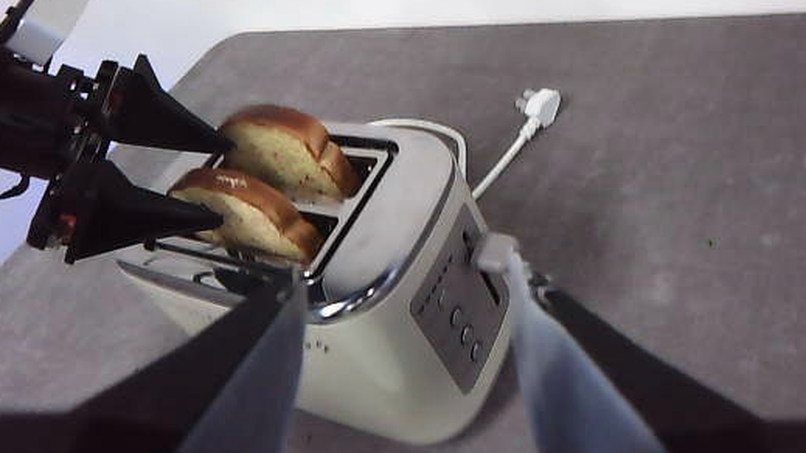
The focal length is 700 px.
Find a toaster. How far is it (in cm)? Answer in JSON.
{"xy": [407, 329], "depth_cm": 41.3}
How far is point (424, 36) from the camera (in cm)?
92.3
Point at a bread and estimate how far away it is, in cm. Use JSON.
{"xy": [263, 221], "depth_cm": 43.5}
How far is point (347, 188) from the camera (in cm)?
48.2
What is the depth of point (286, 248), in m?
0.440
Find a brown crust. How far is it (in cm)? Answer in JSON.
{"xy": [232, 182], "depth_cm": 44.3}
